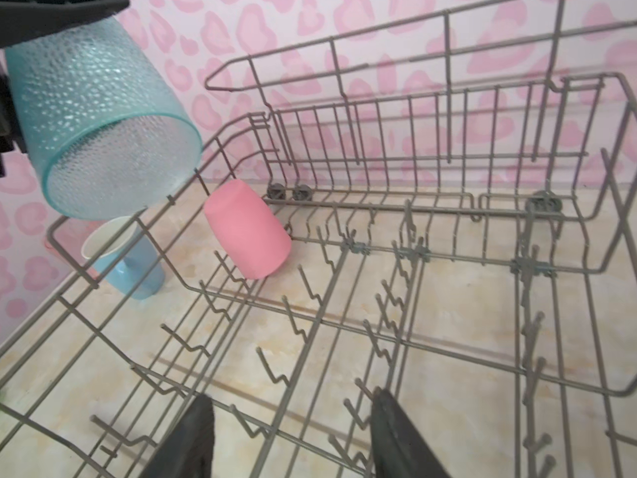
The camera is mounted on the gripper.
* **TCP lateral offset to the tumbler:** 0.080 metres left
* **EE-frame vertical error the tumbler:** 0.056 metres up
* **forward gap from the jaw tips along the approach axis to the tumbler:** 0.088 metres
